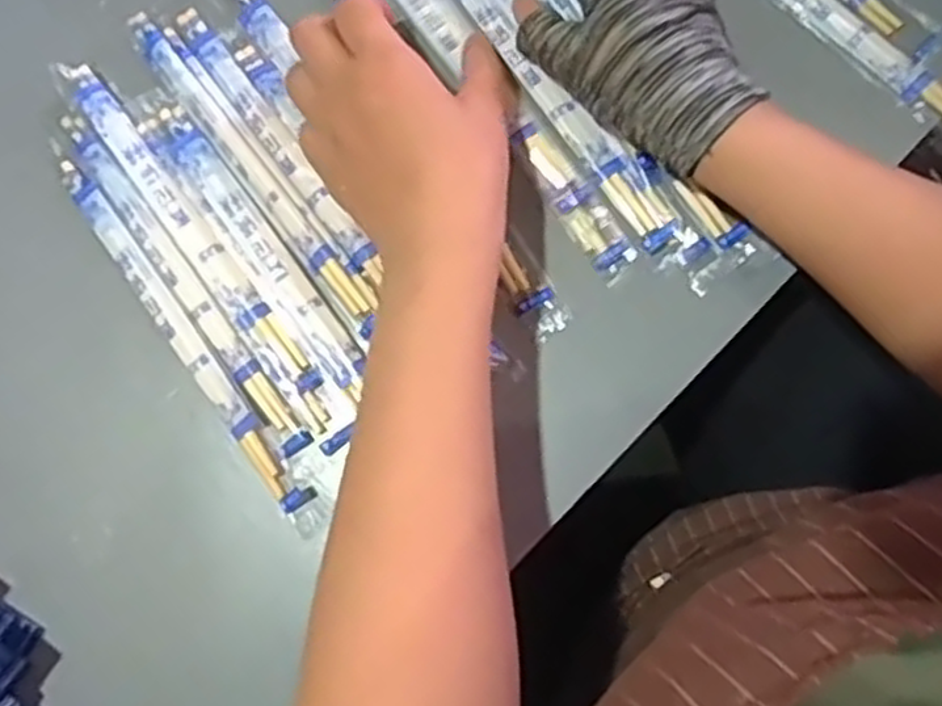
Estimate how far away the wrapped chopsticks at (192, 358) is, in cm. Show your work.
Edge pixels: (57, 161), (318, 529)
Actual size ≈ 21.3 cm
Apparent size = √((318 - 57)² + (529 - 161)²) = 451 px
Focal length ≈ 910 px
Depth = focal length · actual size / apparent size = 910 · 21.3 / 451 = 43.0 cm
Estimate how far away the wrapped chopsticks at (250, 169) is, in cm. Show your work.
Edge pixels: (142, 12), (374, 316)
Actual size ≈ 18.4 cm
Apparent size = √((374 - 142)² + (316 - 12)²) = 382 px
Depth = focal length · actual size / apparent size = 910 · 18.4 / 382 = 43.8 cm
